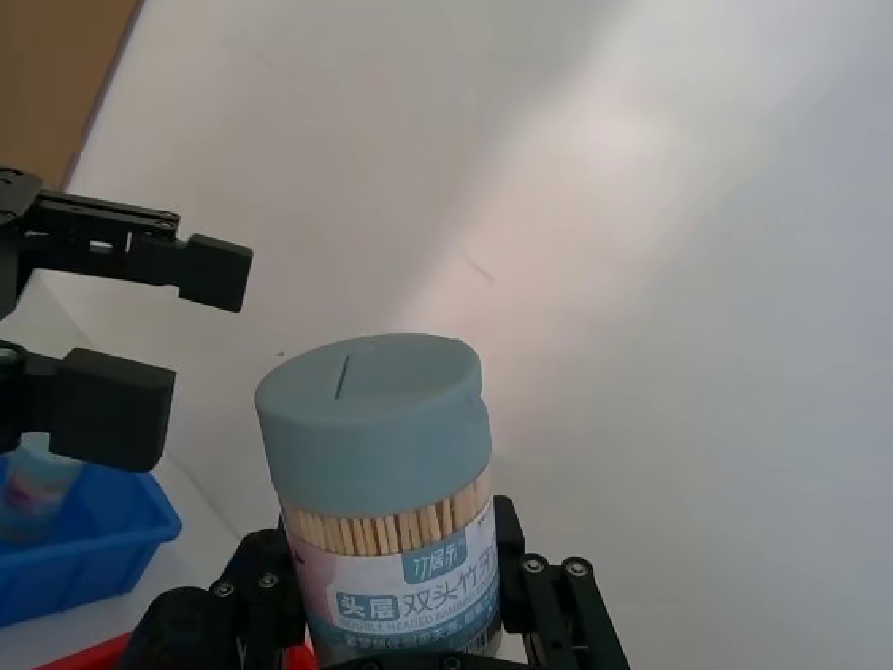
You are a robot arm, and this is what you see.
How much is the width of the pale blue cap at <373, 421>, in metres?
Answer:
0.042m
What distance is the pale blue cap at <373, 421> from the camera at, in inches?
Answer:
4.1in
